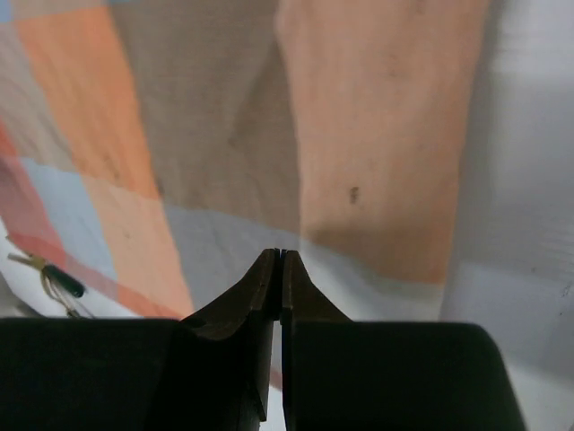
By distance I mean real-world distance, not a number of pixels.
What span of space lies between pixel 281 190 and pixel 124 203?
0.482 feet

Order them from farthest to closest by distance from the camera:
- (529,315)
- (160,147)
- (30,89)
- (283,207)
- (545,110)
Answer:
(30,89), (160,147), (283,207), (529,315), (545,110)

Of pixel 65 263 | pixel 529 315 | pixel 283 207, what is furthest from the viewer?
pixel 65 263

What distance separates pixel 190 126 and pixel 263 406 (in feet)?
0.44

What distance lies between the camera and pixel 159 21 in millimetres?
156

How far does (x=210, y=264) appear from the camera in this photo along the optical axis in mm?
221

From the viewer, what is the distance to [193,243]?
0.22 metres

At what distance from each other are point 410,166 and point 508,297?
0.06 metres

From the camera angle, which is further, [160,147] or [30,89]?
[30,89]

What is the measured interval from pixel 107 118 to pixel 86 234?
148 millimetres

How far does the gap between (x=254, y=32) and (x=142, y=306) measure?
0.868 feet

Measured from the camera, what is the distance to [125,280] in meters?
0.31

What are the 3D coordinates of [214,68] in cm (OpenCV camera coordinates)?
(-3.5, -6.2, 15.1)

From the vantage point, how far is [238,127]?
6.22 inches

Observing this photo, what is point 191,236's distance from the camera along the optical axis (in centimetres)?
21.9

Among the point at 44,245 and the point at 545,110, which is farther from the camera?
the point at 44,245

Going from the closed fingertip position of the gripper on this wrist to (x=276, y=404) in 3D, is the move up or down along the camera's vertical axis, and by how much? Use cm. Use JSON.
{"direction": "down", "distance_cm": 1.7}

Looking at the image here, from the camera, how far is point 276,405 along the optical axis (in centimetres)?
6.5

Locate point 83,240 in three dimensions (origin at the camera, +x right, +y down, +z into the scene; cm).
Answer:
(-19.8, 2.6, 32.7)

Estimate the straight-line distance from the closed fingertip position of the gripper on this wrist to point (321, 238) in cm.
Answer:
2.2

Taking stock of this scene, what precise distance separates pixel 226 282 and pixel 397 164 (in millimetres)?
138

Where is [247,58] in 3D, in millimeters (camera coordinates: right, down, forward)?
(-19, -62, 140)

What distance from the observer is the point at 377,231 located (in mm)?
141

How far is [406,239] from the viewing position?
0.441 ft

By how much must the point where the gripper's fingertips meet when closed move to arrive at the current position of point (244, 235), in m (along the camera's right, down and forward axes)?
(-0.021, -0.007, 0.040)

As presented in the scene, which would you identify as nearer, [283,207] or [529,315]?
[529,315]

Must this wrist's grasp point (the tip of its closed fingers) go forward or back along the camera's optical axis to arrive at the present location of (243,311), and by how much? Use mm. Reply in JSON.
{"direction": "back", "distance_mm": 66}
